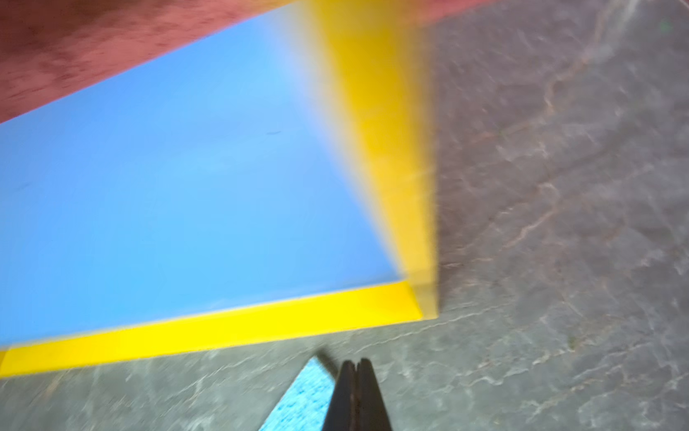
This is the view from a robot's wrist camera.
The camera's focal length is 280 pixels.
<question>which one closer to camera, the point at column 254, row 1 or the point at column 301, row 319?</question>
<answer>The point at column 301, row 319</answer>
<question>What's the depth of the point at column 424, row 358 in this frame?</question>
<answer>Roughly 0.215 m</answer>
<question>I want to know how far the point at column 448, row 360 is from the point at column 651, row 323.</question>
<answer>Roughly 0.135 m</answer>
